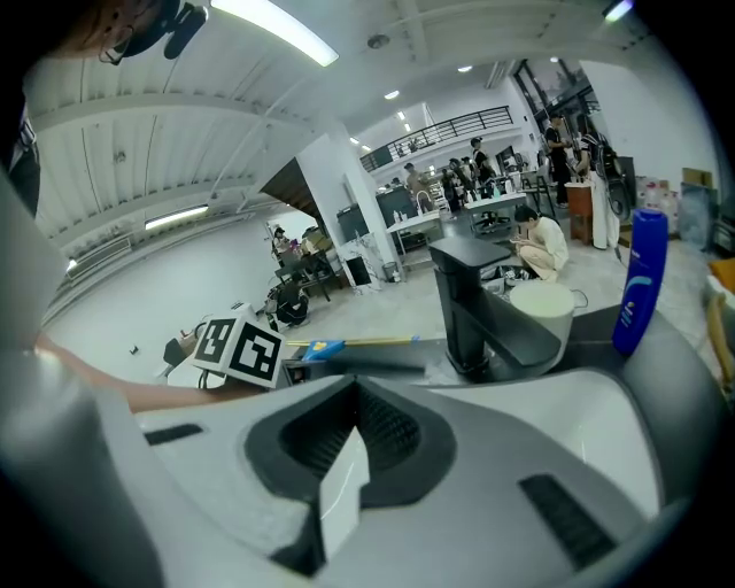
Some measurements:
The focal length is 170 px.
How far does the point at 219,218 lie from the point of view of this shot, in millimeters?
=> It's 3200 mm away.
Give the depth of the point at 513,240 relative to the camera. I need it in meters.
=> It's 1.286 m away.
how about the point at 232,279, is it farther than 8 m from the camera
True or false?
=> false
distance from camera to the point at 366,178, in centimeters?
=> Somewhere near 235.4 cm.
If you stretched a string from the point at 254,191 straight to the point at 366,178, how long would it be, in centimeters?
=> Around 247.2 cm.
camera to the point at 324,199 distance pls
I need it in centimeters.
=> Estimated at 289.8 cm.
